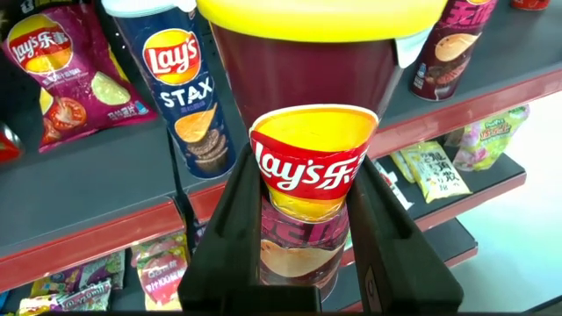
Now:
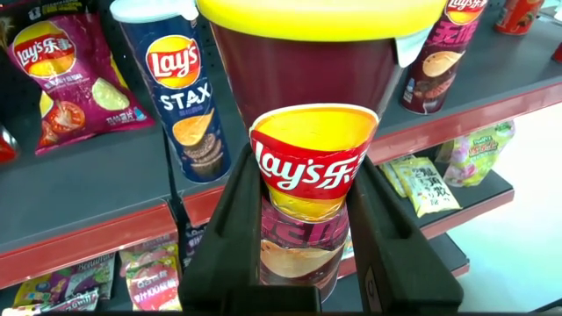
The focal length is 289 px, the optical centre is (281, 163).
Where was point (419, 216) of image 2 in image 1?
[428, 202]
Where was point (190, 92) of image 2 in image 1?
[191, 88]
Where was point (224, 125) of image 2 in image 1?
[228, 119]
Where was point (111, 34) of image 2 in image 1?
[109, 24]
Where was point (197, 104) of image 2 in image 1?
[198, 100]
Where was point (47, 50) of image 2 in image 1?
[43, 45]
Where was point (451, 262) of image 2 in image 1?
[460, 246]
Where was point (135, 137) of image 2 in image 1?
[138, 132]
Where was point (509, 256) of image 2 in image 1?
[518, 238]
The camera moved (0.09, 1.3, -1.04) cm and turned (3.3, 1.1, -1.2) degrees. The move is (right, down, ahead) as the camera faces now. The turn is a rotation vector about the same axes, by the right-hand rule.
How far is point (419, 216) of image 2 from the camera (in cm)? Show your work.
Same point in image 1: (428, 202)
Lens distortion: small
With the camera's turn undone = (428, 202) rotated by (-3.3, -1.1, 1.2) degrees = (421, 222)
Disparity in y = 222 - 216 = 6 px, too small to triangulate
Estimated depth ≈ 78.9 cm
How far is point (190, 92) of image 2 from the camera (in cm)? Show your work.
Same point in image 1: (191, 88)
Lens distortion: small
With the camera's turn undone = (191, 88) rotated by (-3.3, -1.1, 1.2) degrees = (188, 103)
Disparity in y = 103 - 92 = 11 px
Pixels from centre = 103 - 163 = -60 px
Depth = (focal length × move down - pixels from centre × move ahead) / disparity = (289 × 1.3 - (-60) × (-1.04)) / 11 = (375.7 - 62.4) / 11 = 313.3 / 11 = 28.5 cm
